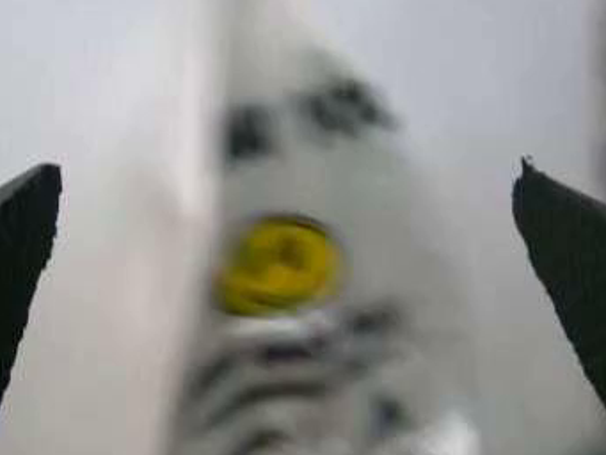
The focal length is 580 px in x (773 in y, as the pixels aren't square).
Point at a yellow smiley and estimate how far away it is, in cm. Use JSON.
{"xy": [285, 262], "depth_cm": 47.4}
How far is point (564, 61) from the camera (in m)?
0.646
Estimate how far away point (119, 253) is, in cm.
42.2
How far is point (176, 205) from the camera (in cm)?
43.7
